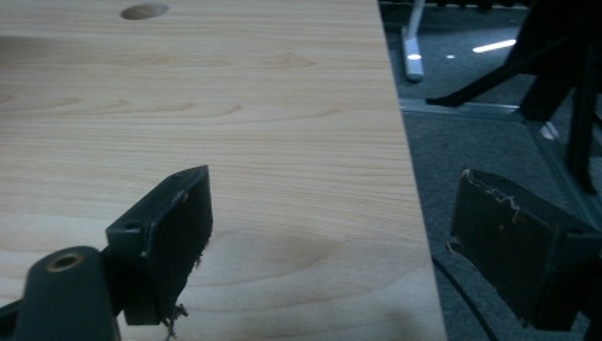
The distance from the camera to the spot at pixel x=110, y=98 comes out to 0.219 m.
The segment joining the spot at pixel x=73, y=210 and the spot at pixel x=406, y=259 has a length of 0.162 m.
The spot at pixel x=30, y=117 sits 0.205 m from the camera.
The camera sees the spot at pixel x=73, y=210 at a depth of 0.153 m.
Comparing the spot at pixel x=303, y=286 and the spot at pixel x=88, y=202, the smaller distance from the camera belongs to the spot at pixel x=303, y=286.
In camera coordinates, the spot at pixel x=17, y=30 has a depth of 0.297 m.
